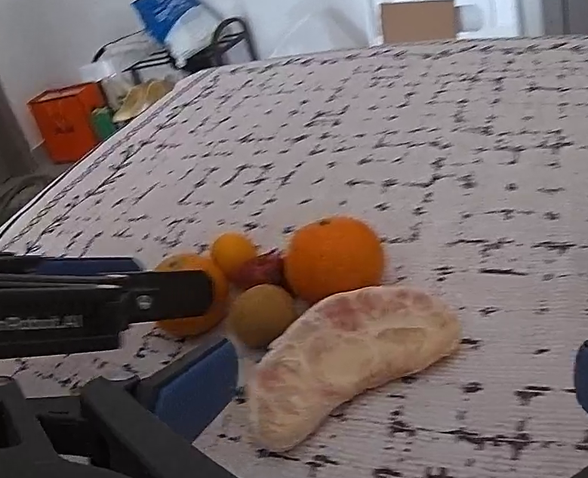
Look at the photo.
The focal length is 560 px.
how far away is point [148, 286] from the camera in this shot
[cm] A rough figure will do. 20 centimetres from the camera.
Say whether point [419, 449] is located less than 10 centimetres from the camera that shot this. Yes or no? no
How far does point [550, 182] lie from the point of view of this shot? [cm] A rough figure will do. Point [550, 182] sits about 26 centimetres away.
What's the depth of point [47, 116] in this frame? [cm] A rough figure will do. It's 246 centimetres away.
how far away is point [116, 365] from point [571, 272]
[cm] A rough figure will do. It comes to 21 centimetres.
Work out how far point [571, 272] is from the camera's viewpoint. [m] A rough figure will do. Roughly 0.22 metres.
